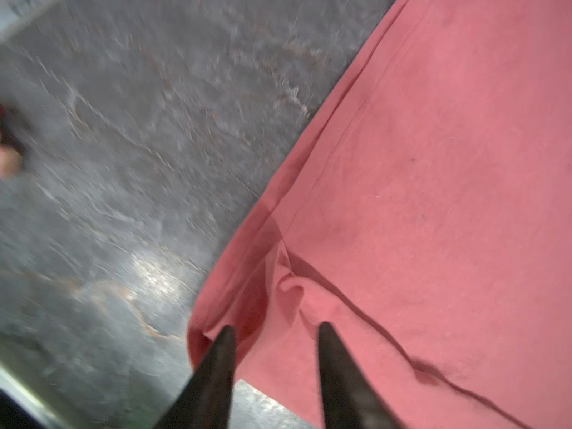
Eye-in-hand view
> Okay, pixel column 559, row 355 versus pixel column 427, row 364: which one's closer to the camera? Reply in plain English.
Pixel column 427, row 364 is in front.
> Is pixel column 352, row 387 nearer than 4 cm to the camera or not? Return a boolean.
False
> Find the depth of pixel column 545, row 75. Round it. Reply in plain English.
I'd estimate 22 cm.
> What's the depth of pixel column 136, row 124 in this frame? Round it. Reply in plain English.
Maybe 14 cm.
> What's the camera depth reading for pixel column 316, row 173? Round it. Reply in plain English.
Close to 17 cm.
> How far is pixel column 289, row 409 from pixel column 427, row 364? Round it. Reply in plain English.
The distance is about 11 cm.
> distance camera pixel column 289, row 409
Round it. Reply in plain English.
Around 18 cm.
